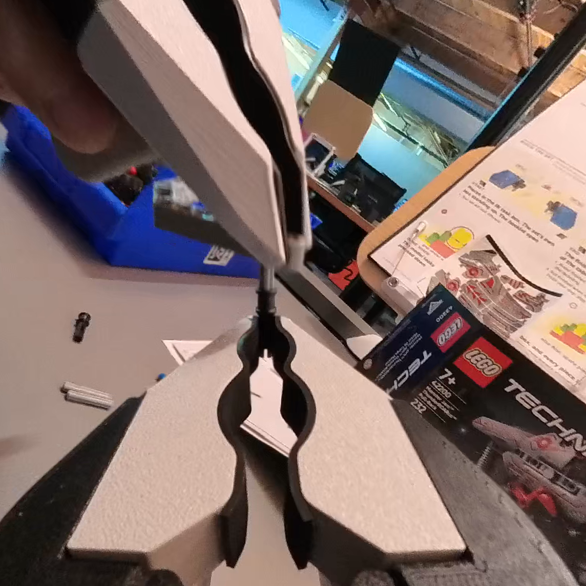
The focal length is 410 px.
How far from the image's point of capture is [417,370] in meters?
0.356

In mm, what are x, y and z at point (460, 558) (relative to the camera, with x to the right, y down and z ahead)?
(26, 42, 60)

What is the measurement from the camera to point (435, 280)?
0.473 metres

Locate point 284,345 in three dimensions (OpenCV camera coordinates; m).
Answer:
(-0.003, 0.016, 0.116)

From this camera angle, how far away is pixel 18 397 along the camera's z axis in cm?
18.4

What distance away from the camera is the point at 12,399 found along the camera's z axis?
0.181 meters

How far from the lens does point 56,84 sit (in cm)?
10.1

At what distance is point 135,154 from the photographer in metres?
0.113

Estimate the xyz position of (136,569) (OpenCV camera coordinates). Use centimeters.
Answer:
(-2.3, 4.1, 5.4)

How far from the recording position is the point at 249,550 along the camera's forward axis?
188mm

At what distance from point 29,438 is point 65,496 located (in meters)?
0.135

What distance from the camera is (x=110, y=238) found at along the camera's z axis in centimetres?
32.0

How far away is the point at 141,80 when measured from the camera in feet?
0.297
